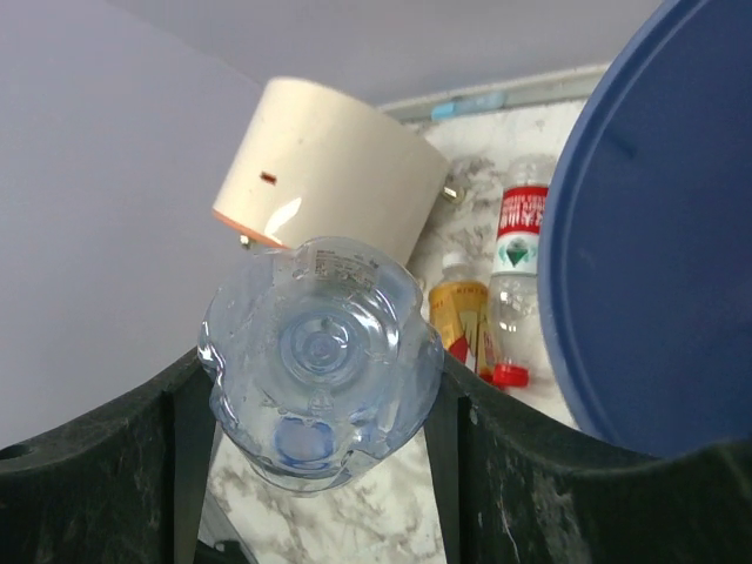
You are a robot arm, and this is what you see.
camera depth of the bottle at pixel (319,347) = 11.9 centimeters
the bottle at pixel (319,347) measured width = 5.5 centimeters
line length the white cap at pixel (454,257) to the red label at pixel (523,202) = 10.5 centimeters
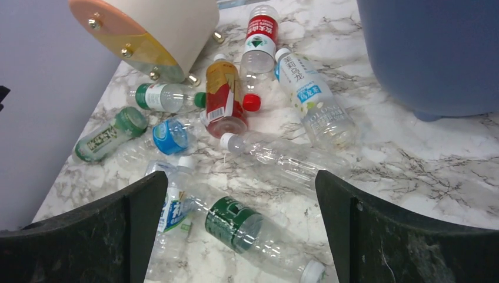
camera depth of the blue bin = 21.3 centimeters
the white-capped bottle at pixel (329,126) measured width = 5.6 centimeters
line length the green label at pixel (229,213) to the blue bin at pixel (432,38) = 29.3 centimeters
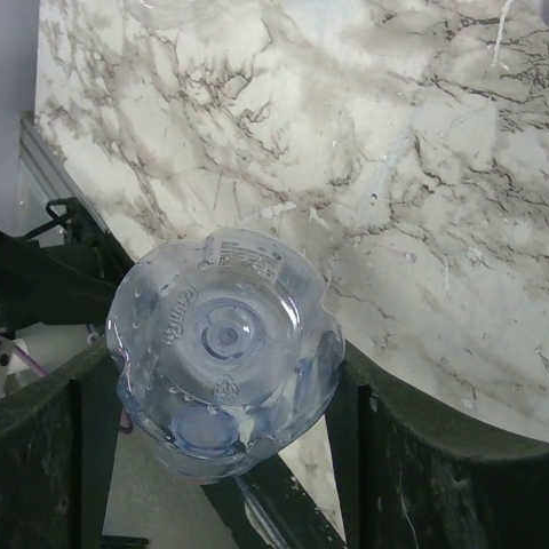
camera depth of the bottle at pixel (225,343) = 11.8 centimeters
